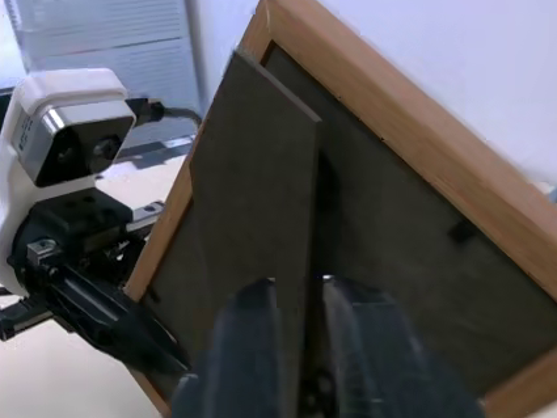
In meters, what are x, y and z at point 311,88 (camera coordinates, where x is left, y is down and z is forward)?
(-0.008, -0.030, 0.132)

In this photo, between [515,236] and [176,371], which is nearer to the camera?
[515,236]

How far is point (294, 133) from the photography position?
0.12 m

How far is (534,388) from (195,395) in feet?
0.28

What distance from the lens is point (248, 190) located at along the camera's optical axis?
5.06 inches

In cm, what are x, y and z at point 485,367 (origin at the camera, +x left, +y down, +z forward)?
(-4.8, 3.7, 12.0)

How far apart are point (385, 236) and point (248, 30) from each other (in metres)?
0.07

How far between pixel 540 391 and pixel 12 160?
0.669 feet

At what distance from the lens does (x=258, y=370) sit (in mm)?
67

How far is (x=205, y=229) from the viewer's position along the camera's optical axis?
14.1 centimetres

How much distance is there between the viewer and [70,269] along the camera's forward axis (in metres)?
0.21

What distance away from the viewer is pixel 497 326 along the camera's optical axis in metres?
0.12

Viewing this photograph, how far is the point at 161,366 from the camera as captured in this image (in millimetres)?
189

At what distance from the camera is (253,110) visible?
0.13 m

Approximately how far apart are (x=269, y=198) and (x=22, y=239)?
5.60 inches

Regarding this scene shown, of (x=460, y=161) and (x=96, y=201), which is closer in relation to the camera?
(x=460, y=161)

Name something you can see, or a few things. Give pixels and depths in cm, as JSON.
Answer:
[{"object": "fold-out easel stand", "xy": [256, 205], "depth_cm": 12.7}]

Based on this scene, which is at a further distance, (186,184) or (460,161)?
(186,184)
